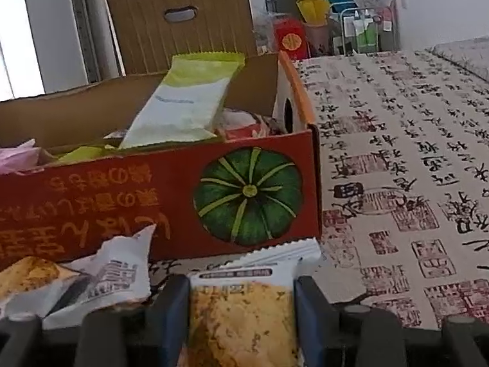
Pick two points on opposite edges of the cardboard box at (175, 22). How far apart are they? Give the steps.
Real size: about 37.4 cm
Edges: (116, 34), (250, 9)
Apparent size = sqrt((250 - 116)^2 + (34 - 9)^2) = 136 px
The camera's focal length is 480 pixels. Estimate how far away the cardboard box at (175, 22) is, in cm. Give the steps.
Depth = focal length * real size / apparent size = 480 * 37.4 / 136 = 132.0 cm
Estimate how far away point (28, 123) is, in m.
0.474
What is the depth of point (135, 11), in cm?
122.1
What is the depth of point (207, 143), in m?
0.241
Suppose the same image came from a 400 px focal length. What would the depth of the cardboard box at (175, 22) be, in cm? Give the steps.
Depth = focal length * real size / apparent size = 400 * 37.4 / 136 = 110.0 cm
